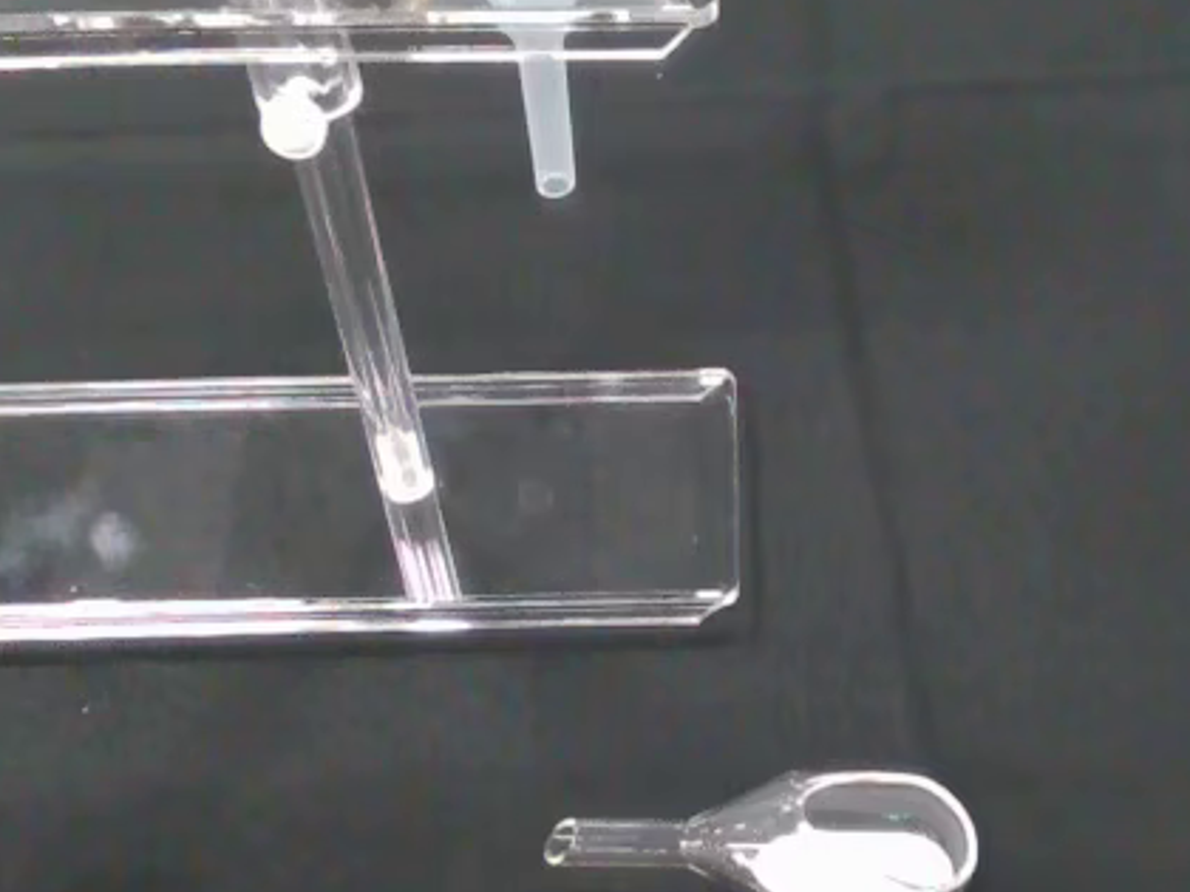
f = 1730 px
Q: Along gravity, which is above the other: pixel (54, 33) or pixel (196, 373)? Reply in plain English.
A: Of pixel (54, 33) and pixel (196, 373), pixel (54, 33) is higher.
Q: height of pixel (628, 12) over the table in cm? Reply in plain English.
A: Pixel (628, 12) is 18.5 centimeters above the table.
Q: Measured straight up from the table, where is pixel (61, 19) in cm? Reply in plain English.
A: Relative to the table, the height of pixel (61, 19) is 18.3 centimeters.
